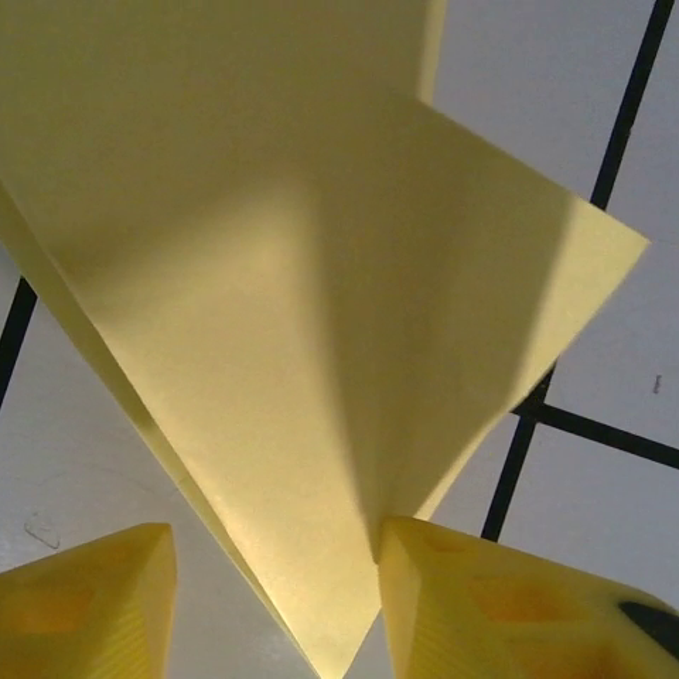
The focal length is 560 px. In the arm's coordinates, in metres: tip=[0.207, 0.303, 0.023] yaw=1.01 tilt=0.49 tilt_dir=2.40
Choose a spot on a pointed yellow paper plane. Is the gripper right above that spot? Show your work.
Pointed yellow paper plane: at (309, 279)
Going straight down, the gripper lands at: (270, 536)
Offset right in the picture ≈ 0.008 m
Offset up in the picture ≈ 0.047 m
Picture right, in the arm's axes = (cos(yaw), sin(yaw)) = (cos(1.01), sin(1.01)) = (0.532, 0.847)
Picture up, in the arm's axes = (-sin(yaw), cos(yaw)) = (-0.847, 0.532)
Move = offset right × picture right + offset up × picture up = 0.008 × (0.532, 0.847) + 0.047 × (-0.847, 0.532) = (-0.036, 0.032) m
Target = tip + move = (0.207, 0.303) + (-0.036, 0.032) = (0.171, 0.335) m
Length of the move = √((-0.036)² + 0.032²) = 0.048 m
Lined up (within 0.02 m)? 0.048 ≥ 0.02, so no
